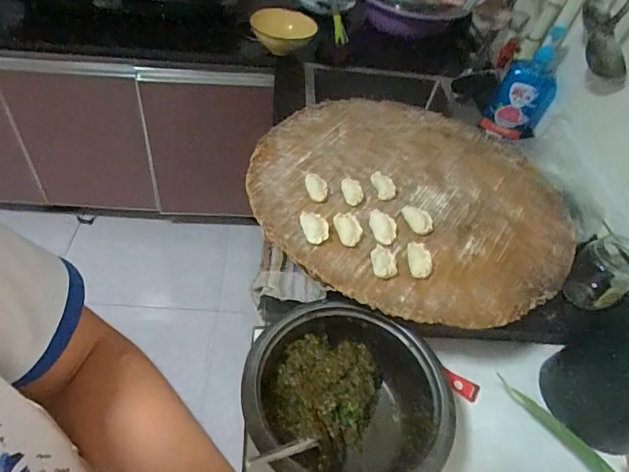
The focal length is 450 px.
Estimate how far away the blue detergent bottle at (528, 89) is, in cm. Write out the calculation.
Edges: (562, 26), (500, 136)
Physical size ~ 26.6 cm
Size in pixels = sqrt((562 - 500)**2 + (136 - 26)**2) = 126 px
Distance from the camera = focal length * physical size / size in pixels = 450 * 26.6 / 126 = 95.0 cm
